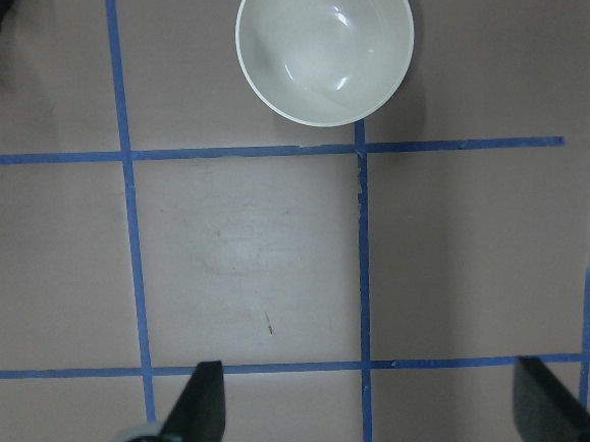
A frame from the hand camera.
**Question:** The bowl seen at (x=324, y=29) — how far ahead of the fingertips along the approach axis, in mm? No need to be exact. Digits only.
**Answer:** 326

**Question:** Should you shift left or right to be lined up with the bowl?
**Answer:** left

**Question:** Up-down offset from the TCP line to the bowl, per the wrist camera, in mm? No need to be exact. Digits only. Count up as positive.
**Answer:** 189

